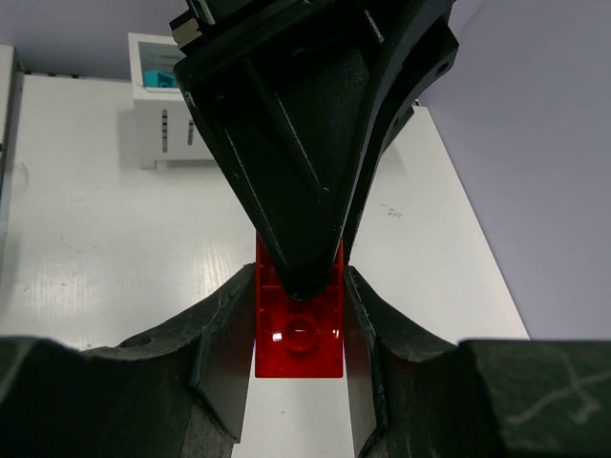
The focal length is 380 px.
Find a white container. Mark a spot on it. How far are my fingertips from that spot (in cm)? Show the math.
Where the fingertips would meet: at (299, 273), depth ≈ 14.9 cm
White container: at (168, 135), depth ≈ 46.8 cm
Ahead = object depth − fingertip depth = 46.8 − 14.9 = 31.9 cm
Right of the fingertips ≈ -17.6 cm
Down from the fingertips ≈ -13.3 cm
Total distance = √(ahead² + right² + down²) = √(31.9² + (-17.6)² + (-13.3)²) = 38.8 cm
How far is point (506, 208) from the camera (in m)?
0.622
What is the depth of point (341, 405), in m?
0.452
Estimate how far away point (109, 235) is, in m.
0.456
